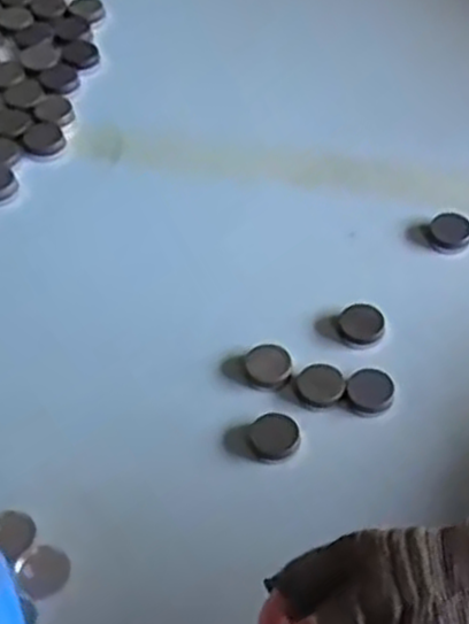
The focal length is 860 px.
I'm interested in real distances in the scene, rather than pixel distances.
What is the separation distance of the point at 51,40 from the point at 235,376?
0.41 metres

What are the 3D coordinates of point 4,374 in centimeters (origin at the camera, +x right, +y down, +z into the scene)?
(-16.3, 4.7, 63.0)

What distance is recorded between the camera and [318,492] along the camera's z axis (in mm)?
550

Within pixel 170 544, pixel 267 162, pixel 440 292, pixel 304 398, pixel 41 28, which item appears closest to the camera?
pixel 170 544

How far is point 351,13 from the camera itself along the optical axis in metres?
0.91

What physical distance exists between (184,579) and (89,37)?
0.55 m

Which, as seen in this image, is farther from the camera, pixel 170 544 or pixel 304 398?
pixel 304 398

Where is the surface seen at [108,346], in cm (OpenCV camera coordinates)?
(-9.1, 2.8, 64.1)

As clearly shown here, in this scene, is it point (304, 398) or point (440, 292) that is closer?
point (304, 398)

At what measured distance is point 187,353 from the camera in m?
0.64

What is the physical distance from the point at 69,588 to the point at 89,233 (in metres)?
0.30

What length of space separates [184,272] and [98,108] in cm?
21.8

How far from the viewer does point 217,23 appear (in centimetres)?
92.1

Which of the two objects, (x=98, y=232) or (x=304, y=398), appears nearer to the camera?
(x=304, y=398)

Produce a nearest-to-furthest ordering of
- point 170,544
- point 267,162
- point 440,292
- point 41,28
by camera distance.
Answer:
point 170,544, point 440,292, point 267,162, point 41,28

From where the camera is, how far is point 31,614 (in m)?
0.51

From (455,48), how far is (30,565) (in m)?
0.66

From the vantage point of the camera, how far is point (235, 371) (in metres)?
0.62

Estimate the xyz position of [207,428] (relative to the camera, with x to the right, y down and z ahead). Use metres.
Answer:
(-0.018, 0.081, 0.589)

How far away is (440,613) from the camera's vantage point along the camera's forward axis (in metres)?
0.35

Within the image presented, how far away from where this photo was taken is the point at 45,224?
71.9cm

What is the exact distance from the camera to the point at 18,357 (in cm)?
63.9

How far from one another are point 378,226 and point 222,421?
22.4 cm
